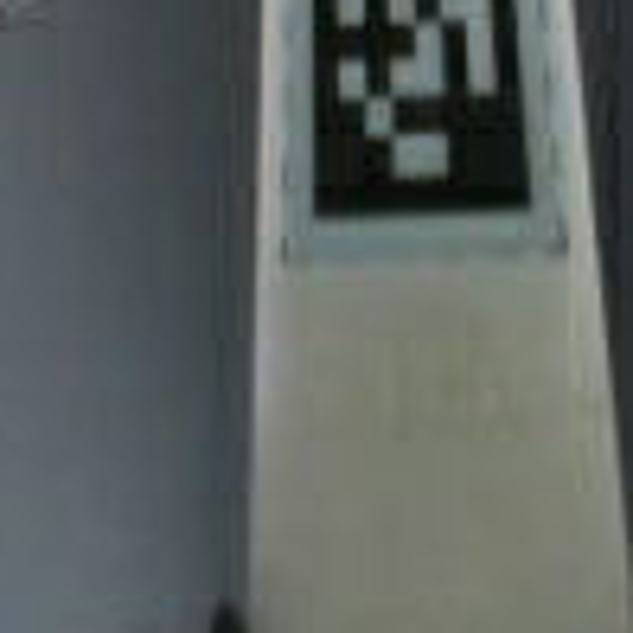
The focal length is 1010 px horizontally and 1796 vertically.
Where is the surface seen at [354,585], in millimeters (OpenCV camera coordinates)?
(3, 12, 79)

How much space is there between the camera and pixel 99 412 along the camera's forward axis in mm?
388

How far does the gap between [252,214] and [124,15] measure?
0.06m

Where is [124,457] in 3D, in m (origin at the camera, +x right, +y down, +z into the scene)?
(-0.074, 0.030, 0.401)

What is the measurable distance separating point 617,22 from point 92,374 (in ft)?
0.66

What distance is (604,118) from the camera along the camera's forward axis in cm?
31.0

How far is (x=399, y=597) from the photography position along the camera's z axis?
0.259ft

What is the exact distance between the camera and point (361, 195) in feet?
0.28

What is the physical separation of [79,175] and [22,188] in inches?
0.76

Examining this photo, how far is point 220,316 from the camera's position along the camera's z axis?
0.36 metres

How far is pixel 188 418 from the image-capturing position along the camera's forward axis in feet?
1.28

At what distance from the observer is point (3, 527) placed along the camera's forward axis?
0.42 metres

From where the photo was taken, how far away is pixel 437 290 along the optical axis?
0.276ft

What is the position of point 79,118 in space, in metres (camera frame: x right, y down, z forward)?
(-0.073, -0.035, 0.317)

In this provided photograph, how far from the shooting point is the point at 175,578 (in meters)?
0.44

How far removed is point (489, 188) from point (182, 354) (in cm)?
29.3
